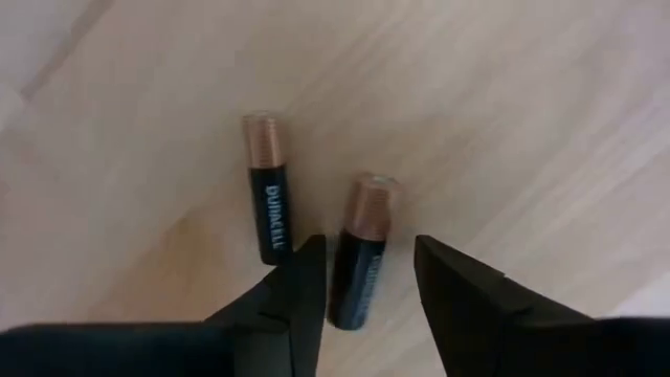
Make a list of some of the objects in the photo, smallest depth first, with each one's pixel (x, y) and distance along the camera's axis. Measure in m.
- black and copper battery: [266, 154]; 0.089 m
- black and copper battery: [360, 248]; 0.098 m

